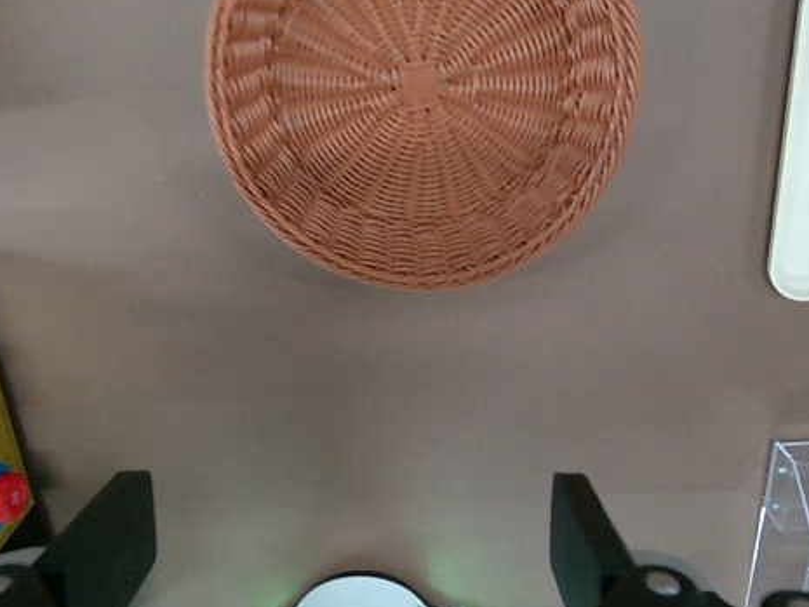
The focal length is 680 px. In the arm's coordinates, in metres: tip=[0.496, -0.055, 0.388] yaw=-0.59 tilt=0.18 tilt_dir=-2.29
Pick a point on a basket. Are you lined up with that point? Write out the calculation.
Basket: pixel (421, 60)
Going straight down, the gripper lands at: (400, 169)
Error right in the picture ≈ 0.017 m
Error up in the picture ≈ 0.081 m
Picture right, in the arm's axes = (cos(yaw), sin(yaw)) = (cos(-0.59), sin(-0.59)) = (0.831, -0.556)
Picture up, in the arm's axes = (-sin(yaw), cos(yaw)) = (0.556, 0.831)
Move = error right * picture right + error up * picture up = 0.017 * (0.831, -0.556) + 0.081 * (0.556, 0.831) = (0.059, 0.058) m
New position = tip + move = (0.496, -0.055) + (0.059, 0.058) = (0.555, 0.003) m
Distance to move = sqrt(0.059^2 + 0.058^2) = 0.083 m
Lined up (within 0.02 m)? 0.083 >= 0.02, so no
